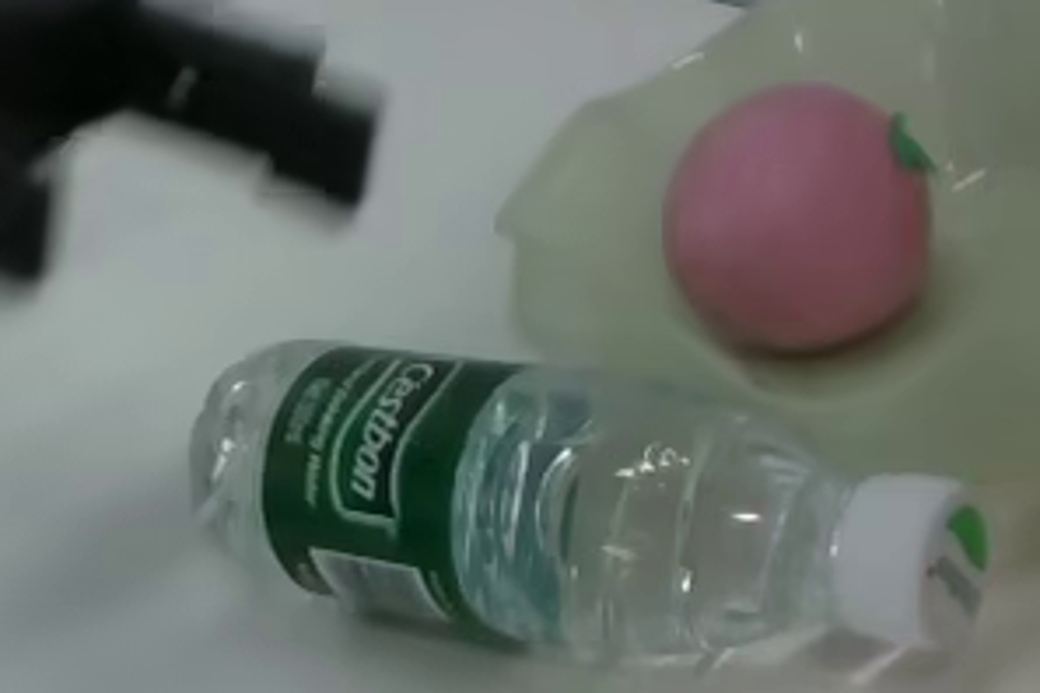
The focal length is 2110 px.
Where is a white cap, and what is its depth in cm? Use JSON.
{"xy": [908, 537], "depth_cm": 39.3}
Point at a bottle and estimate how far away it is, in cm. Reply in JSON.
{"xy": [576, 512], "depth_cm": 43.3}
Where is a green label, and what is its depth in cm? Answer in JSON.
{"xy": [372, 425], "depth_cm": 46.2}
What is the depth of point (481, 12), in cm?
82.6
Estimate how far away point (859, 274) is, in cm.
50.1
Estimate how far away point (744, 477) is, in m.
0.421
